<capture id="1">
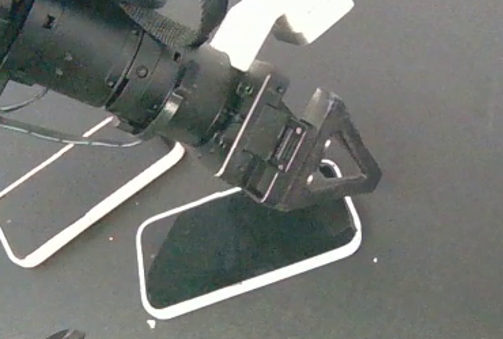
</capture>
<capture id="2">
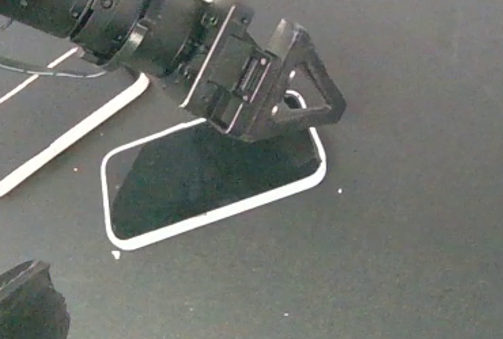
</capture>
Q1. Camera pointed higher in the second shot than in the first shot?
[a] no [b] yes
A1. a

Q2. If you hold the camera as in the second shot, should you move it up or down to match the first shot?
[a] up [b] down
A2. a

